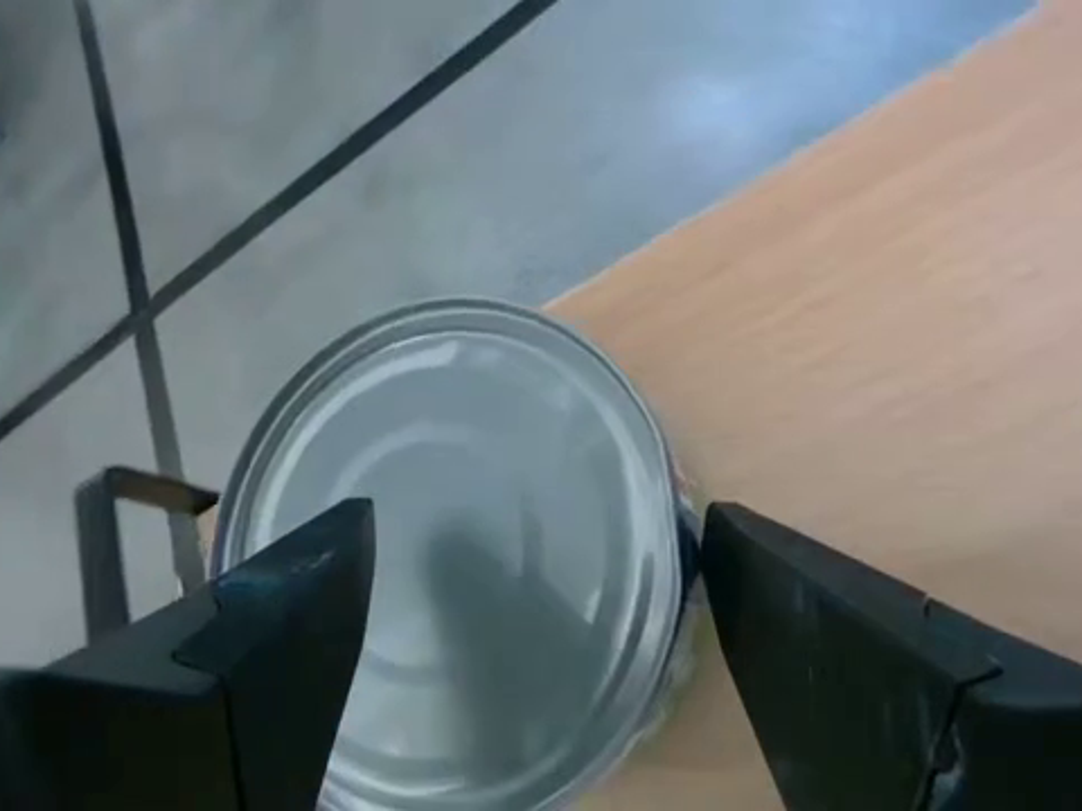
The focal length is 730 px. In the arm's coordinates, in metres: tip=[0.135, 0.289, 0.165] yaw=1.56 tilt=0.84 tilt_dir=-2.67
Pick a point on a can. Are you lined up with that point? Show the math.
Can: pixel (458, 415)
Going straight down, the gripper lands at: (540, 540)
Gap right in the image ~ -0.010 m
Gap up in the image ~ 0.020 m
Image right, in the arm's axes = (cos(yaw), sin(yaw)) = (cos(1.56), sin(1.56)) = (0.011, 1.000)
Image up, in the arm's axes = (-sin(yaw), cos(yaw)) = (-1.000, 0.011)
Move = gap right * image right + gap up * image up = -0.010 * (0.011, 1.000) + 0.020 * (-1.000, 0.011) = (-0.020, -0.010) m
New position = tip + move = (0.135, 0.289) + (-0.020, -0.010) = (0.115, 0.279) m
Length of the move = sqrt((-0.020)**2 + (-0.010)**2) = 0.022 m
Lined up (within 0.02 m)? 0.022 >= 0.02, so no
